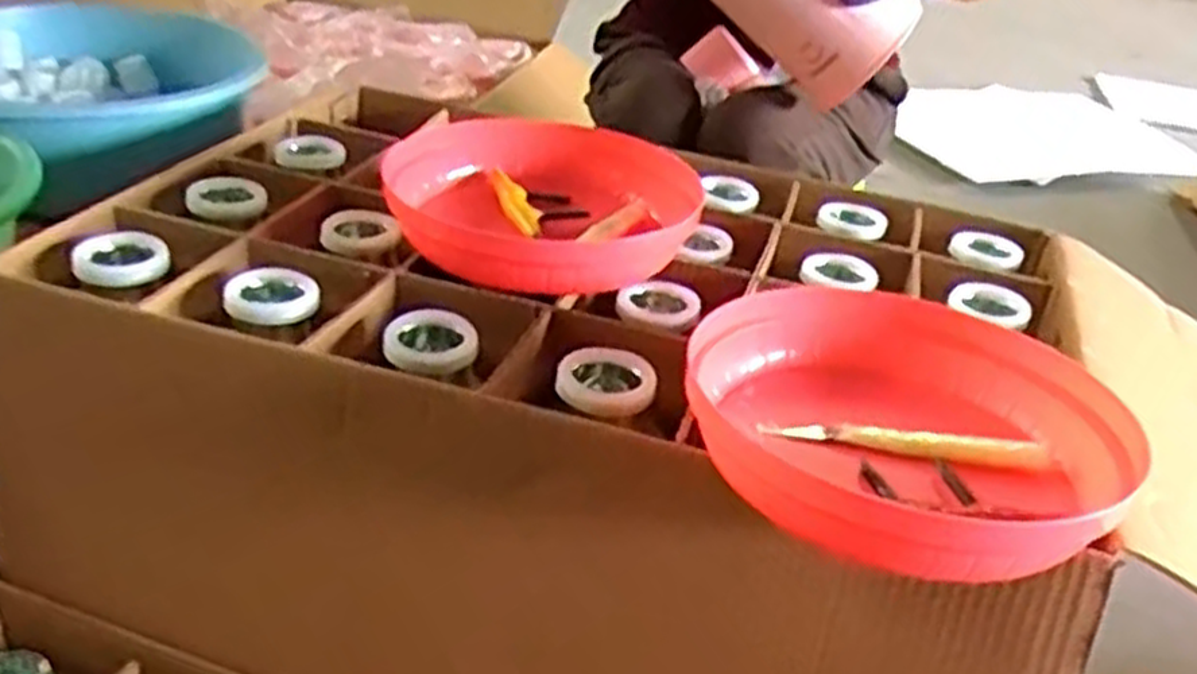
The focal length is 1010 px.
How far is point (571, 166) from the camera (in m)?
0.762
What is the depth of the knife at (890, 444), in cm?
56.5
